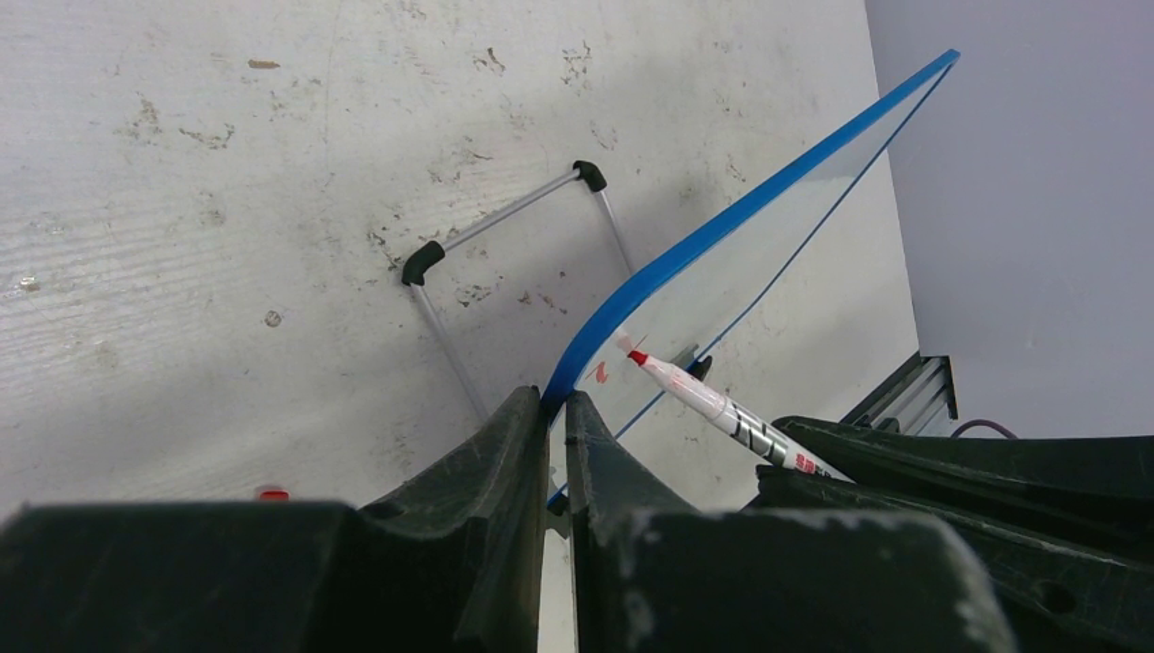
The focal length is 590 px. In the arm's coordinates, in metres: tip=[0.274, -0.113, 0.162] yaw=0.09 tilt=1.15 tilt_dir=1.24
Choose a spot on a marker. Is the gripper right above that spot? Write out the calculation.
Marker: pixel (719, 408)
Going straight down, the gripper lands at: (330, 395)
Gap right in the picture: about 0.057 m
Gap up in the picture: about -0.002 m
Picture right, in the arm's axes = (cos(yaw), sin(yaw)) = (cos(0.09), sin(0.09)) = (0.996, 0.090)
Picture up, in the arm's axes = (-sin(yaw), cos(yaw)) = (-0.090, 0.996)
Move = gap right * picture right + gap up * picture up = 0.057 * (0.996, 0.090) + (-0.002) * (-0.090, 0.996) = (0.057, 0.003) m
New position = tip + move = (0.274, -0.113) + (0.057, 0.003) = (0.331, -0.110) m
Length of the move = sqrt(0.057^2 + 0.003^2) = 0.057 m
Lined up (within 0.02 m)? 0.057 >= 0.02, so no
